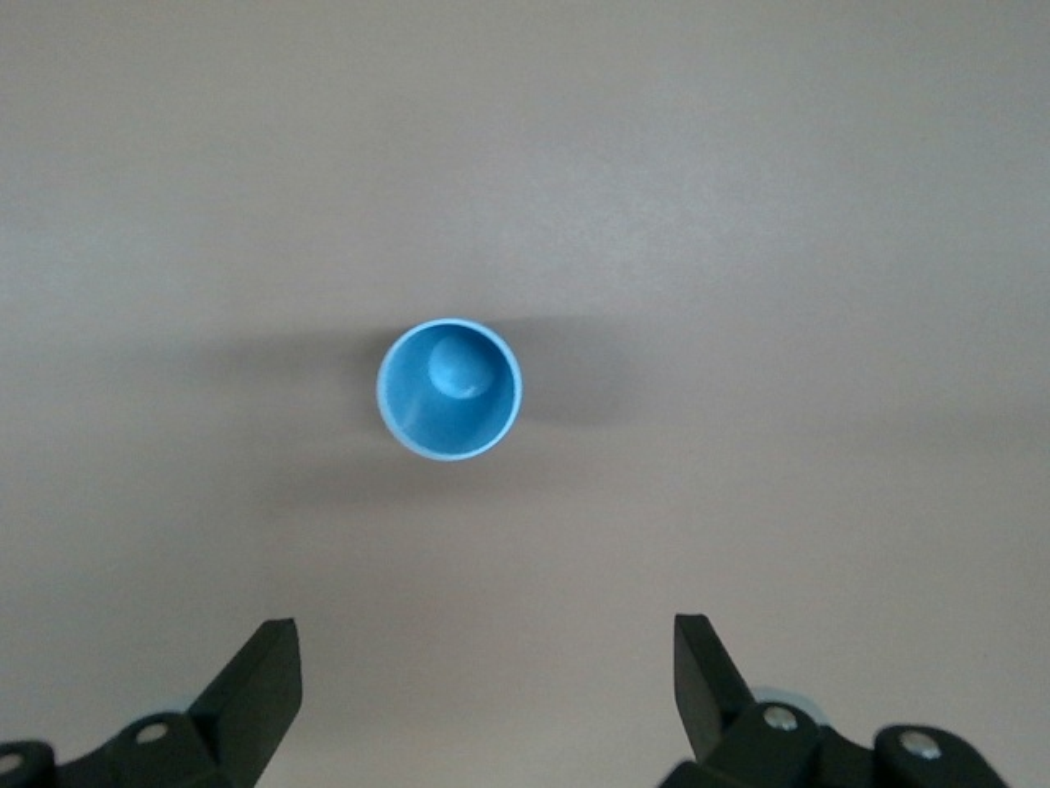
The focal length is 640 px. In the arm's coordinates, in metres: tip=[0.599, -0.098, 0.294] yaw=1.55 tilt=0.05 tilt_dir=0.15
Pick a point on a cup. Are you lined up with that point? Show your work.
Cup: pixel (450, 376)
Where the gripper would land: (506, 411)
Gap right in the picture ≈ -0.041 m
Gap up in the picture ≈ 0.026 m
Picture right, in the arm's axes = (cos(yaw), sin(yaw)) = (cos(1.55), sin(1.55)) = (0.021, 1.000)
Picture up, in the arm's axes = (-sin(yaw), cos(yaw)) = (-1.000, 0.021)
Move = gap right · picture right + gap up · picture up = -0.041 · (0.021, 1.000) + 0.026 · (-1.000, 0.021) = (-0.027, -0.040) m
New position = tip + move = (0.599, -0.098) + (-0.027, -0.040) = (0.572, -0.138) m
Length of the move = √((-0.027)² + (-0.040)²) = 0.048 m
Lined up (within 0.02 m)? 0.048 ≥ 0.02, so no
